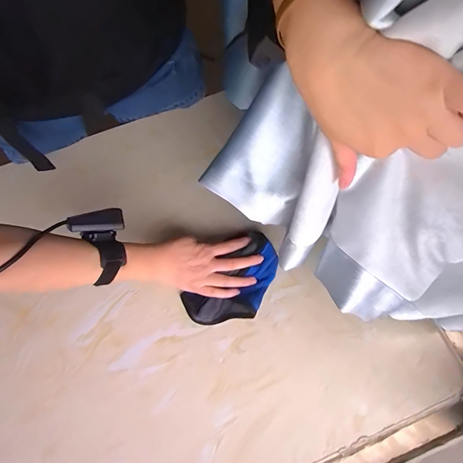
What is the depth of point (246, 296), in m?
0.491
